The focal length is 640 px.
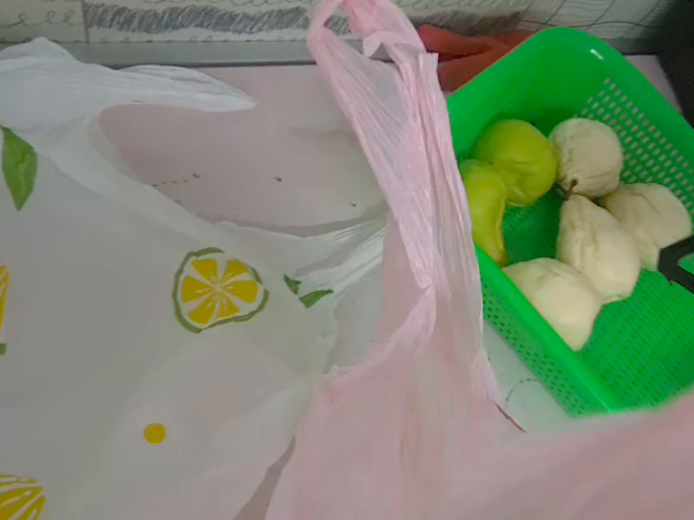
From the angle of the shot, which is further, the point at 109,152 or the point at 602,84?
the point at 602,84

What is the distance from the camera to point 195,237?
43.5 cm

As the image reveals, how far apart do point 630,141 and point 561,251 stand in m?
0.13

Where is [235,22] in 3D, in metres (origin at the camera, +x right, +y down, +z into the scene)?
(-0.092, -0.193, 0.573)

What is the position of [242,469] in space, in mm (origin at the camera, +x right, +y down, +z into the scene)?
(-55, 109, 378)

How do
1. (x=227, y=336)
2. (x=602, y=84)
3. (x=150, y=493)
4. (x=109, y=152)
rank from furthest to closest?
(x=602, y=84)
(x=109, y=152)
(x=227, y=336)
(x=150, y=493)

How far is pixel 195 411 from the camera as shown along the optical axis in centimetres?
38.3

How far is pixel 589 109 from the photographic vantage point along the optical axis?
1.901 feet

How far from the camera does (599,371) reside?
0.53 metres

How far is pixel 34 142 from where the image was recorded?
45.0 cm

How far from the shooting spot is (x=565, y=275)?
1.559ft

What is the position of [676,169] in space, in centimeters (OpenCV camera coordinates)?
(30.1, -7.8, 55.0)

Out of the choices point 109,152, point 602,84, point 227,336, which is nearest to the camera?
point 227,336

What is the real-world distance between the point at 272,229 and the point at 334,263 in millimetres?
53

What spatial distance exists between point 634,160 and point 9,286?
504 millimetres

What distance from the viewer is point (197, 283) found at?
16.73 inches

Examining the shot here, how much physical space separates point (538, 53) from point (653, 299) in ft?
0.79

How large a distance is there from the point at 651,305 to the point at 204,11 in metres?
0.46

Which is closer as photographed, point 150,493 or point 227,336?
point 150,493

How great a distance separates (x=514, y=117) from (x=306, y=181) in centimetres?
20.4

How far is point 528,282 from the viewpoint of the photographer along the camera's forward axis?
0.48 m

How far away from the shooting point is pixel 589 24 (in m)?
0.69
